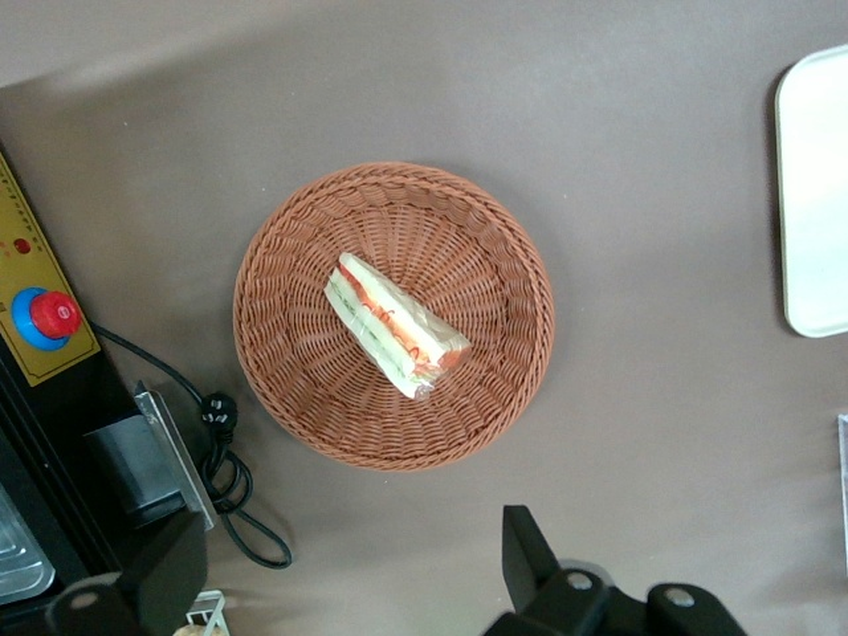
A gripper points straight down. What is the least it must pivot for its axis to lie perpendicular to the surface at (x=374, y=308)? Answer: 41°
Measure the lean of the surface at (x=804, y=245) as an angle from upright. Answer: 89°
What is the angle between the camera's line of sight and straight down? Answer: 15°
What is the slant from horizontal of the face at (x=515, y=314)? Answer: 58°
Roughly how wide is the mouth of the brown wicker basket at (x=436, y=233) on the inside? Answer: 27.3 cm
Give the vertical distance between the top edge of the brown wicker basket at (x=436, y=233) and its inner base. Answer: 4.4 cm
